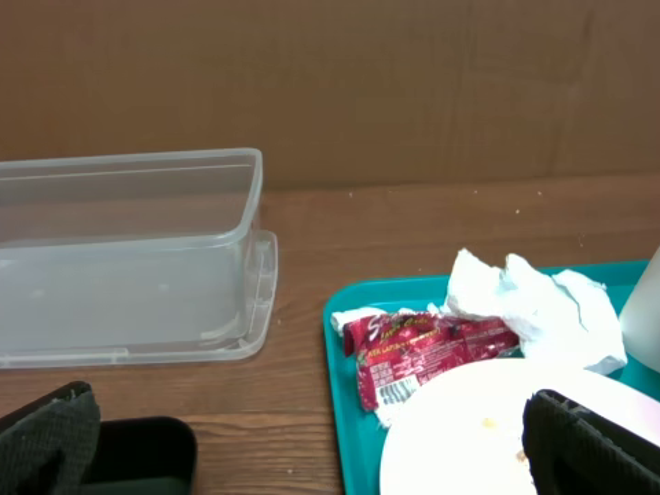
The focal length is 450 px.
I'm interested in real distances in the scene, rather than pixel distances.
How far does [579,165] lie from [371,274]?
0.38m

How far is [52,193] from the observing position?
0.44 meters

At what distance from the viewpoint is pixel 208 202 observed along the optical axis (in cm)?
44.7

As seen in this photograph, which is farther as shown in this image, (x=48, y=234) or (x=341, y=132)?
(x=341, y=132)

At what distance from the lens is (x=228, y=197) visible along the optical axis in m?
0.45

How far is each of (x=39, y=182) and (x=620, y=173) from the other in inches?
28.38

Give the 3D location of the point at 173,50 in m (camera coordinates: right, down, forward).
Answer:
(-0.188, -0.237, 0.529)

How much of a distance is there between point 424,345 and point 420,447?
7.0cm

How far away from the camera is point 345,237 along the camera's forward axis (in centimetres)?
50.0

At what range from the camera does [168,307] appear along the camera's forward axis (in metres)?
0.32

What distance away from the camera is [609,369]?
30.6 cm

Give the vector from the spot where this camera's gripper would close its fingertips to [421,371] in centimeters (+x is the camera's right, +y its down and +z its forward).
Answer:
(6.4, 4.8, 20.2)

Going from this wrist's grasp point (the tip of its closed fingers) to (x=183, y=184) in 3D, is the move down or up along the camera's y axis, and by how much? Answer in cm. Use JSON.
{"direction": "up", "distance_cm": 9.6}

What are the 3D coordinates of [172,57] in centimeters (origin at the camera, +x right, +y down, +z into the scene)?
(-19.1, -23.1, 53.3)

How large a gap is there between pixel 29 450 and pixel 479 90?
0.59 meters

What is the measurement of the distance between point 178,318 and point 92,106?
1.247 feet

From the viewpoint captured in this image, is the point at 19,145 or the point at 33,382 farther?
the point at 19,145

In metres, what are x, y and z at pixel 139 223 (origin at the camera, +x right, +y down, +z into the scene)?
(-0.199, -0.025, 0.459)

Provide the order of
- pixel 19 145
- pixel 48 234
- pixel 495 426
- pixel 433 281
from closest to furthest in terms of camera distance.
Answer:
pixel 495 426
pixel 433 281
pixel 48 234
pixel 19 145

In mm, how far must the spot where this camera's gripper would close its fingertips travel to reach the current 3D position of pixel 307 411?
215

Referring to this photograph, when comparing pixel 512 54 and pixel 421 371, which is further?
pixel 512 54

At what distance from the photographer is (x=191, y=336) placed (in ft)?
1.12

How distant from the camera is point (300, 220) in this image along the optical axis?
541 mm

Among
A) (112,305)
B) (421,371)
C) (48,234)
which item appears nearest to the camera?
(421,371)

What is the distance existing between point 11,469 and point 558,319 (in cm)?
32.5

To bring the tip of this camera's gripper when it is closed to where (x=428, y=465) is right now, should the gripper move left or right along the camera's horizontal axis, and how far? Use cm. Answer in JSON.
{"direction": "right", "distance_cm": 5.8}

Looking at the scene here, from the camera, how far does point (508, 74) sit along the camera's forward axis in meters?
0.56
